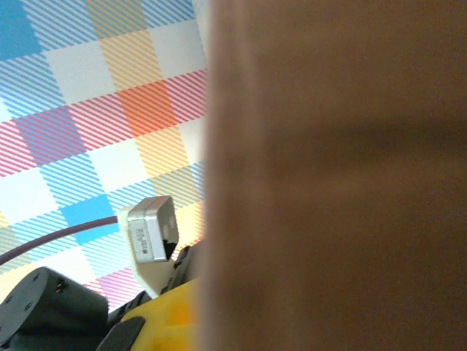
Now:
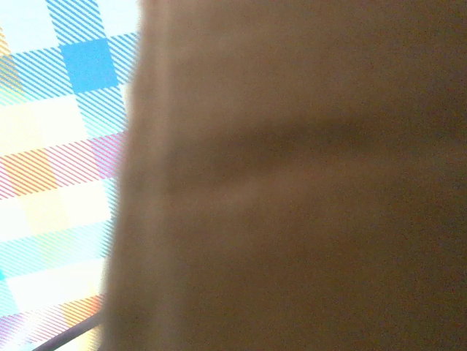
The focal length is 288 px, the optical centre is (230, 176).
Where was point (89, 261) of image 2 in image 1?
[38, 260]
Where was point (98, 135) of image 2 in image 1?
[26, 114]
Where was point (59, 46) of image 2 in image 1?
out of view
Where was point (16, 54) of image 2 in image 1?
out of view
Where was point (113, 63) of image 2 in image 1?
[31, 24]
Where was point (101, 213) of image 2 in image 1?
[45, 205]
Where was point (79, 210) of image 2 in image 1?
[15, 205]
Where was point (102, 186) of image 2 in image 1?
[41, 174]
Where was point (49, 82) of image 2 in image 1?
out of view
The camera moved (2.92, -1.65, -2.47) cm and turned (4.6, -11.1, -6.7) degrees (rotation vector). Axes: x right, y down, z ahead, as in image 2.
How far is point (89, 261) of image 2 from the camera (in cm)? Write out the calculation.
Same point in image 1: (38, 260)
Lens distortion: small
Without the rotation = (38, 260) rotated by (-4.6, 11.1, 6.7) degrees = (98, 257)
Parallax in x = 98 - 89 = 9 px, too small to triangulate
Estimated depth ~ 63.5 cm
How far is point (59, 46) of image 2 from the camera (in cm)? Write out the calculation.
Same point in image 1: out of view, so can't triangulate
Estimated depth ~ 52.8 cm
